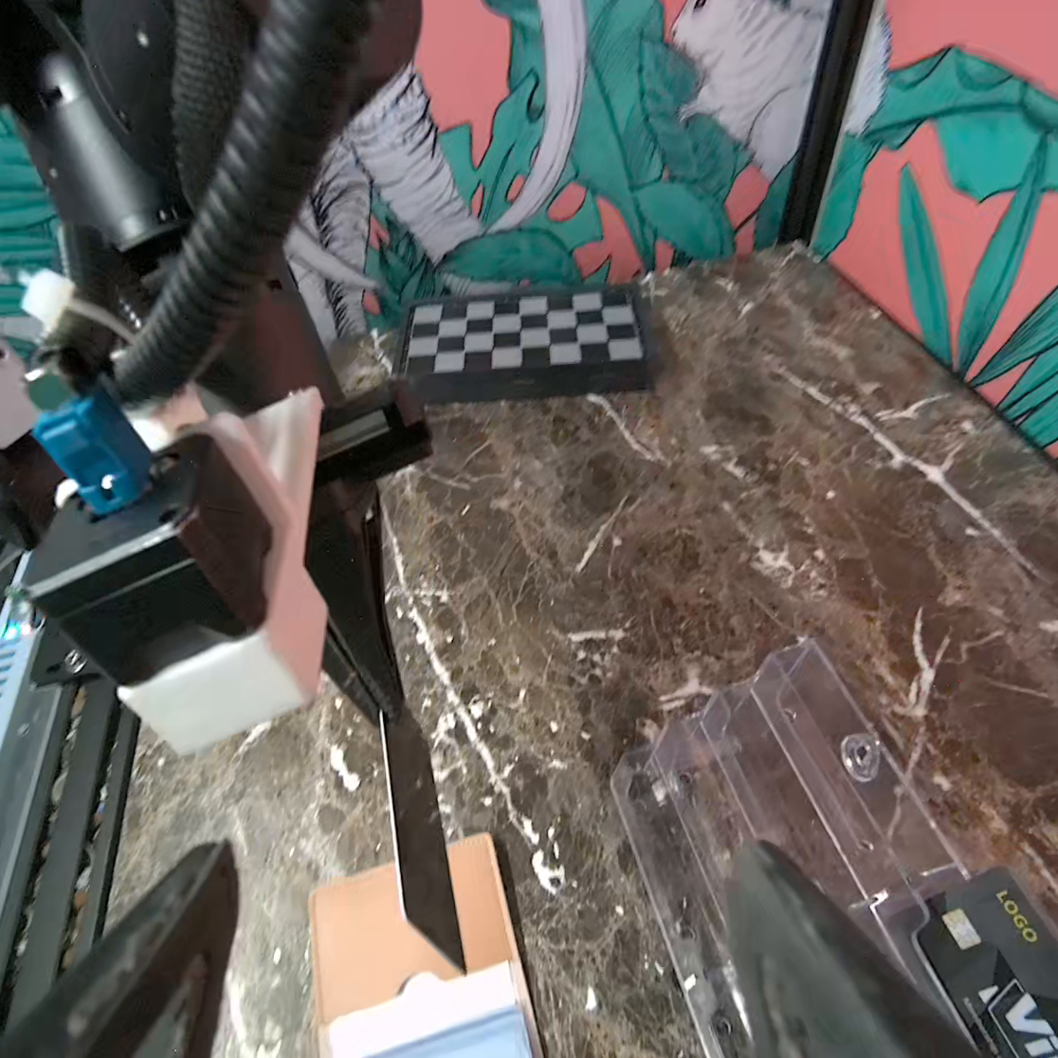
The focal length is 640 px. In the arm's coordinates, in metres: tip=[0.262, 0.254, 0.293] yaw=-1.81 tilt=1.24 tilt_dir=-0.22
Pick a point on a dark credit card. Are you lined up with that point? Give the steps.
Dark credit card: at (1030, 1005)
Going straight down, the gripper lands: below the image
Offset right in the image ≈ 0.182 m
Offset up in the image ≈ 0.012 m
Image right, in the arm's axes = (cos(yaw), sin(yaw)) = (cos(-1.81), sin(-1.81)) = (-0.237, -0.972)
Image up, in the arm's axes = (-sin(yaw), cos(yaw)) = (0.972, -0.237)
Move = offset right × image right + offset up × image up = 0.182 × (-0.237, -0.972) + 0.012 × (0.972, -0.237) = (-0.031, -0.180) m
Goal = tip + move = (0.262, 0.254) + (-0.031, -0.180) = (0.231, 0.074) m
Length of the move = √((-0.031)² + (-0.180)²) = 0.183 m
Lined up (within 0.02 m)? 0.183 ≥ 0.02, so no
